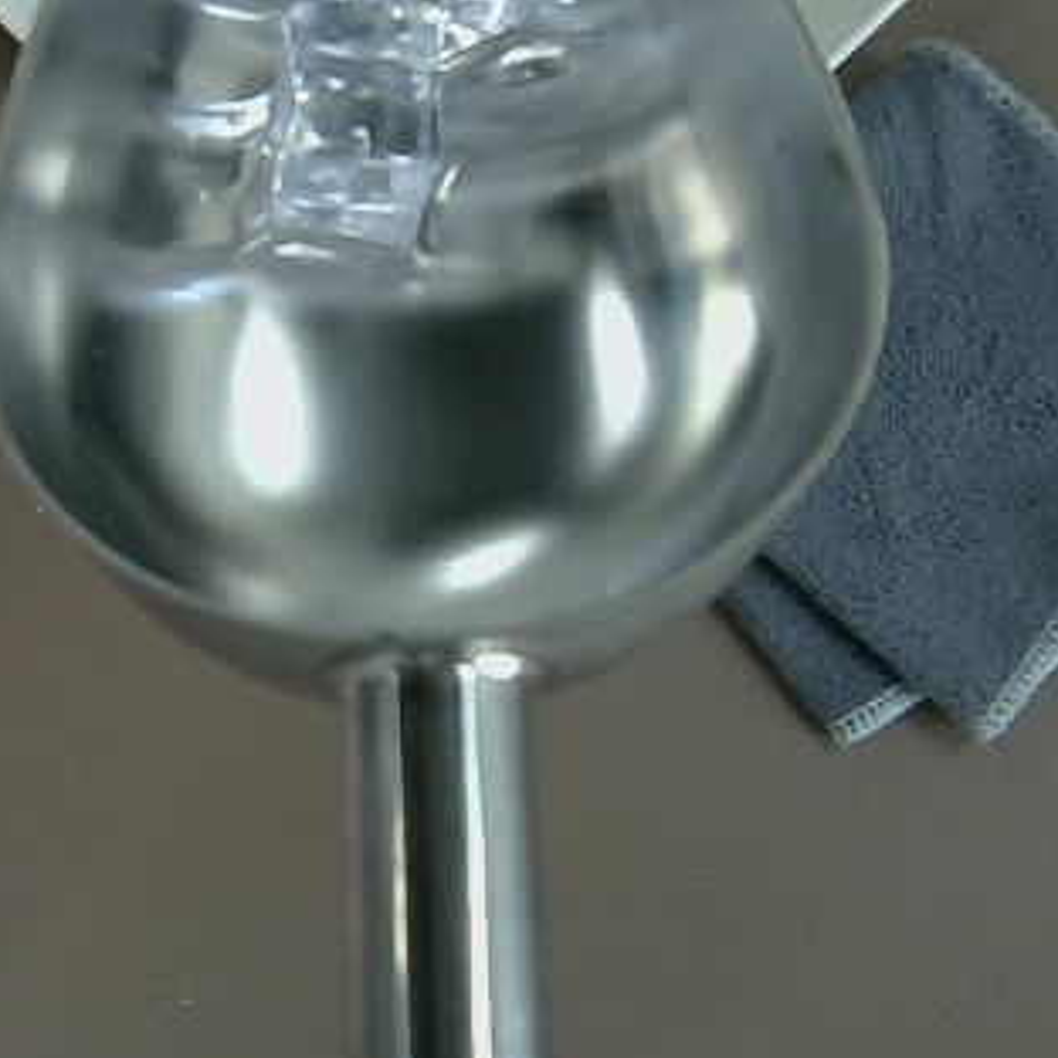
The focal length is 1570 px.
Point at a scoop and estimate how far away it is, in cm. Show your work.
Location: (425, 479)
Edges: (193, 636), (868, 369)
Size in pixels = √((868 − 193)² + (636 − 369)²) = 726 px
True size ≈ 6.3 cm
Depth = focal length × true size / size in pixels = 1570 × 6.3 / 726 = 13.6 cm
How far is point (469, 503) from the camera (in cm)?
12.7
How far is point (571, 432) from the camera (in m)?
0.13
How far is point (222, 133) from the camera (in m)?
0.14
